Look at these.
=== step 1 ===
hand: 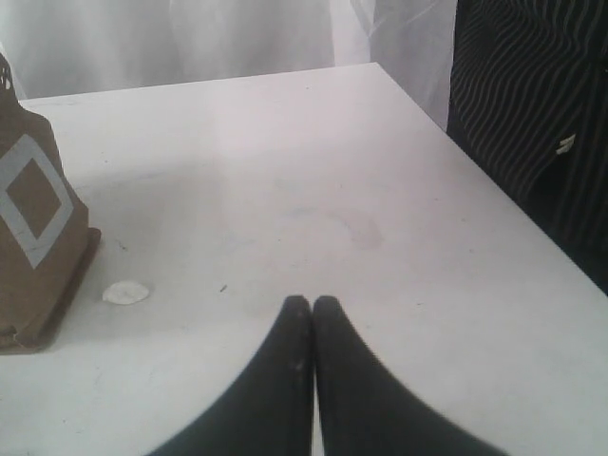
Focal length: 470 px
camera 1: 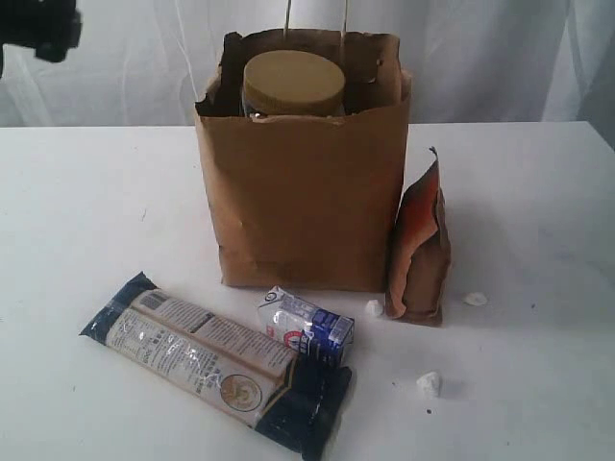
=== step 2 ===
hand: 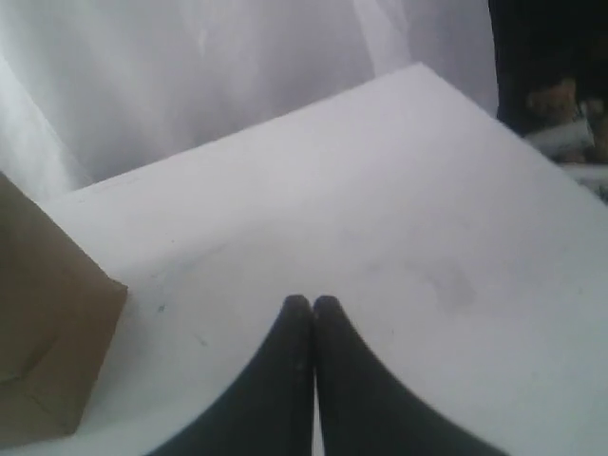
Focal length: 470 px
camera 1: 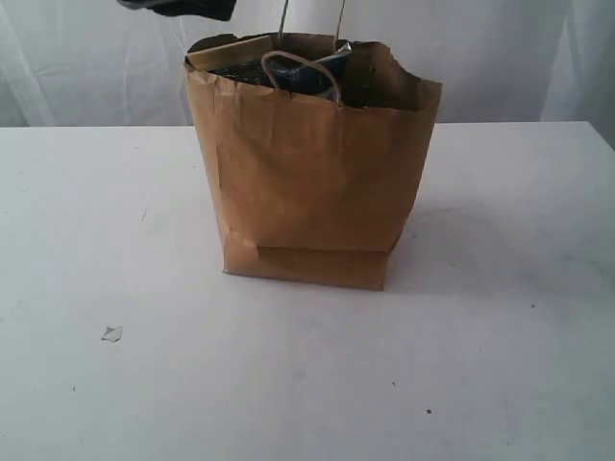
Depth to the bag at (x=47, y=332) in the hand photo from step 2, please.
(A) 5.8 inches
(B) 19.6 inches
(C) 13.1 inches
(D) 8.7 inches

C

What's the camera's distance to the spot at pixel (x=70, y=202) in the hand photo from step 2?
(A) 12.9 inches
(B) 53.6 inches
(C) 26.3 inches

C

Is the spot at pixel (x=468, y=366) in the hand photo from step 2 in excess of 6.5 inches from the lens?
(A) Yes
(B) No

A

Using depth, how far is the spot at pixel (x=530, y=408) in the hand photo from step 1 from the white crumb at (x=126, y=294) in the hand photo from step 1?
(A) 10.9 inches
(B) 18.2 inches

A

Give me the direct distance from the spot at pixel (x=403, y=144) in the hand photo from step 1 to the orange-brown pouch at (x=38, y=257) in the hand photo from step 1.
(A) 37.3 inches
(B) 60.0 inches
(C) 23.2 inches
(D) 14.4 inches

D

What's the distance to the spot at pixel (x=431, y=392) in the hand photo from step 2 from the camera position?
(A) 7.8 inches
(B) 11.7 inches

B

